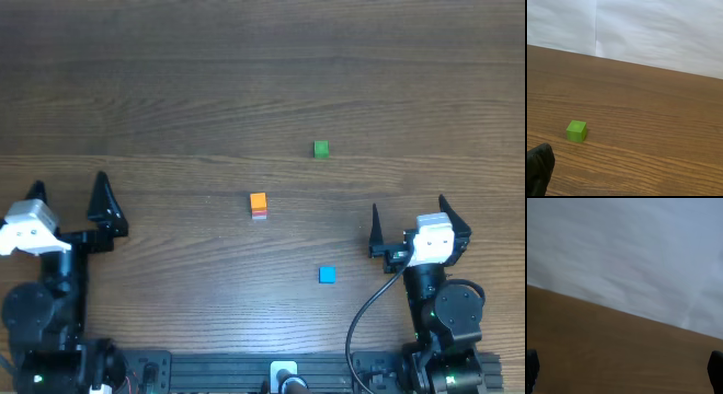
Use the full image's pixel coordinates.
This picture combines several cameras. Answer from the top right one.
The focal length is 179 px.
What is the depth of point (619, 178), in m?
0.27
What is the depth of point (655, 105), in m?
0.44
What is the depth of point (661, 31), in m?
0.57
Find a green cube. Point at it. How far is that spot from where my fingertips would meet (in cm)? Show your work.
Where the fingertips would meet: at (640, 154), depth ~ 9.9 cm
Green cube: at (576, 130), depth ~ 30.4 cm
Forward = object depth - fingertip depth = 30.4 - 9.9 = 20.5 cm
Right of the fingertips ~ -10.9 cm
Down from the fingertips ~ 2.2 cm
Distance = sqrt(forward**2 + right**2 + down**2) = sqrt(20.5**2 + (-10.9)**2 + 2.2**2) = 23.3 cm
